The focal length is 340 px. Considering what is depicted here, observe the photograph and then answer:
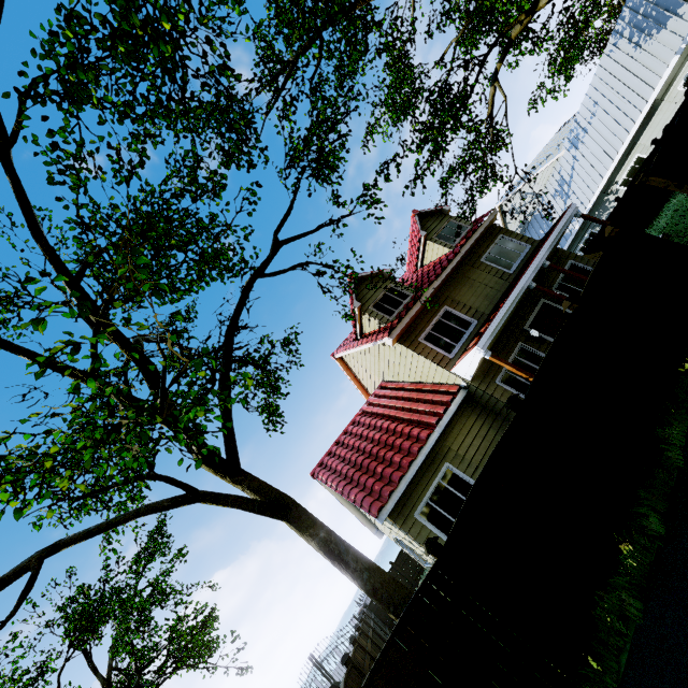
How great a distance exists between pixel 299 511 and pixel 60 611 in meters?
17.1

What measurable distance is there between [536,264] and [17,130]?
1456 cm

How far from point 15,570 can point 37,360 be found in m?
6.23

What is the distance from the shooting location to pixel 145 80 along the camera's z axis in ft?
24.2

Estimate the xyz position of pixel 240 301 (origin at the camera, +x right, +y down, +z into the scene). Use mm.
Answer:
(-2966, -1214, 9836)

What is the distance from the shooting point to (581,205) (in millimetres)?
22219

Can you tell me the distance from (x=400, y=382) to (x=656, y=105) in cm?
1883

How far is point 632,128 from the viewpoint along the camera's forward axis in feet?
58.4

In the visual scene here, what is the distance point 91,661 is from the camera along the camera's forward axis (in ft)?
55.8

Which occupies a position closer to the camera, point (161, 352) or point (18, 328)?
point (161, 352)

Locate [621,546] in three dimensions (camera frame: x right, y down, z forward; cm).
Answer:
(391, 285, 484)

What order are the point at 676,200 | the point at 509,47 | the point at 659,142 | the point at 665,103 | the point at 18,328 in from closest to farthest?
1. the point at 18,328
2. the point at 509,47
3. the point at 676,200
4. the point at 659,142
5. the point at 665,103

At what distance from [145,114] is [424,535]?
13.0 m

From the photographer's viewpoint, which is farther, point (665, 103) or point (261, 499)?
point (665, 103)

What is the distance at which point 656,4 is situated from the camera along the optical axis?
15.8 meters

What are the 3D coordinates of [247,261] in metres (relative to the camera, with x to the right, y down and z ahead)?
(-2.50, -2.14, 8.94)

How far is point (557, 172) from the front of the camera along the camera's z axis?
78.9 feet

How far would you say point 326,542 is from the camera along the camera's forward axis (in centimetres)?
767

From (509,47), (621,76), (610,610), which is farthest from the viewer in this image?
(621,76)

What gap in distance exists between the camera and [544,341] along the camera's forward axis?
12.3 meters

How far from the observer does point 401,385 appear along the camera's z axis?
14.7 metres

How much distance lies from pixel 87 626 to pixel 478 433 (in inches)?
766

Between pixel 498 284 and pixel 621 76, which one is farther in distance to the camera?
pixel 621 76
